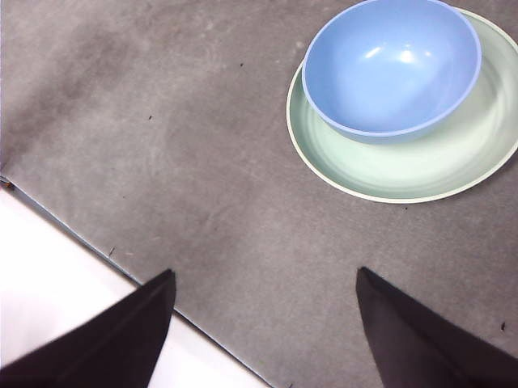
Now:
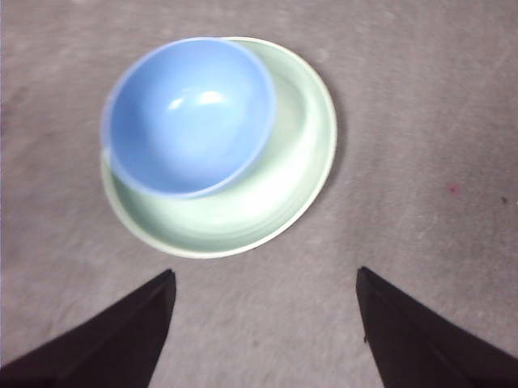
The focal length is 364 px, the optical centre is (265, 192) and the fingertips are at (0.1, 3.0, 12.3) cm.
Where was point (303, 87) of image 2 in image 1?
[502, 68]
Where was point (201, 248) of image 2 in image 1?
[354, 188]
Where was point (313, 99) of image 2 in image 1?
[510, 81]
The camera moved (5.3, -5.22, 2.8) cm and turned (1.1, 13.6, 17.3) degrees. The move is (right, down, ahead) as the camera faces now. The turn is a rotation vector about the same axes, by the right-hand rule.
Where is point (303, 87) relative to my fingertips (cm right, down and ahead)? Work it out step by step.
Match in image 1: (502, 68)
Lens distortion: small
With the camera's turn undone = (502, 68) rotated by (-1.1, -13.6, -17.3) degrees = (354, 42)
Shift in x = 354 - 303 = 51 px
Pixels from centre = 354 - 265 = 89 px
Depth = (focal length * move right - pixels from centre * move ahead) / shift = (364 * 5.3 - 89 * 2.8) / 51 = (1929.2 - 249.2) / 51 = 1680 / 51 = 32.9 cm
Right of the camera = (x - centre x) * depth / focal length = (303 - 265) * 32.9 / 364 = 3.4 cm
Down from the camera = (y - centre y) * depth / focal length = (87 - 192) * 32.9 / 364 = -9.5 cm
From the fingertips = (right, down, depth) - fingertips = (3.4, -9.5, 32.9) - (0.1, 3.0, 12.3) = (3.3, -12.5, 20.6) cm
Between the fingers? no
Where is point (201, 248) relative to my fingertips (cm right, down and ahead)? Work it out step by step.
Match in image 1: (354, 188)
Lens distortion: small
With the camera's turn undone = (354, 188) rotated by (-1.1, -13.6, -17.3) degrees = (263, 182)
Shift in y = 182 - 248 = -66 px
Pixels from centre = 182 - 192 = -10 px
Depth = (focal length * move down - pixels from centre * move ahead) / shift = (364 * (-5.22) - (-10) * 2.8) / (-66) = (-1900.08 - (-28)) / (-66) = -1872.08 / (-66) = 28.4 cm
Right of the camera = (x - centre x) * depth / focal length = (201 - 265) * 28.4 / 364 = -5.0 cm
Down from the camera = (y - centre y) * depth / focal length = (248 - 192) * 28.4 / 364 = 4.4 cm
From the fingertips = (right, down, depth) - fingertips = (-5.0, 4.4, 28.4) - (0.1, 3.0, 12.3) = (-5.1, 1.4, 16.1) cm
Between the fingers? no
